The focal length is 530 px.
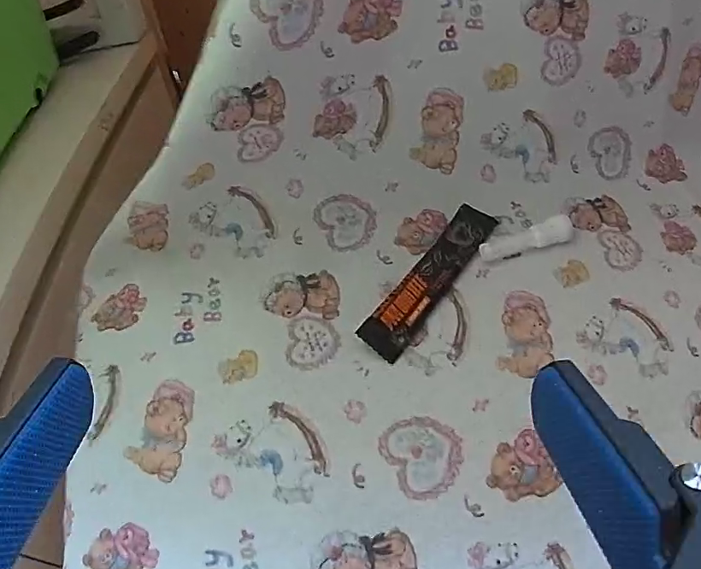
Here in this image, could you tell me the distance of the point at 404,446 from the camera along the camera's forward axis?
0.207m

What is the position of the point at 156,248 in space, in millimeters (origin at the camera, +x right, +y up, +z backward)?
(-107, 19, -277)

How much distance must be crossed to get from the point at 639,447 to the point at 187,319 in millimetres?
215

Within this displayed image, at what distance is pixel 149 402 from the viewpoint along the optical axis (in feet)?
0.733

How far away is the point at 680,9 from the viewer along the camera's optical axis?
0.721 ft

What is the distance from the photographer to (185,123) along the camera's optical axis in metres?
0.220

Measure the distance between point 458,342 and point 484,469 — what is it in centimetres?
6.1

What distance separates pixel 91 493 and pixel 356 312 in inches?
5.82

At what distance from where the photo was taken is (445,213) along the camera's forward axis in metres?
0.279

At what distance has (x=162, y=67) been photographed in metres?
0.444

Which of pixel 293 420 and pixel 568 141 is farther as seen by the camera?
pixel 568 141

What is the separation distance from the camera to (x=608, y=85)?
0.836 ft

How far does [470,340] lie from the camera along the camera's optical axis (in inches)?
9.18

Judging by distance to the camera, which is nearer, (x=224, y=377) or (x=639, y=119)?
(x=224, y=377)

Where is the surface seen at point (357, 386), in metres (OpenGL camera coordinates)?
(0.003, -0.044, -0.224)

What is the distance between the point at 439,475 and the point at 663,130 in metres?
0.246

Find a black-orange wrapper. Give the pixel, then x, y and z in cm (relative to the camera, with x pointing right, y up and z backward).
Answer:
(428,282), at (3.7, 0.1, -24.5)

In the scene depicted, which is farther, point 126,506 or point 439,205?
point 439,205
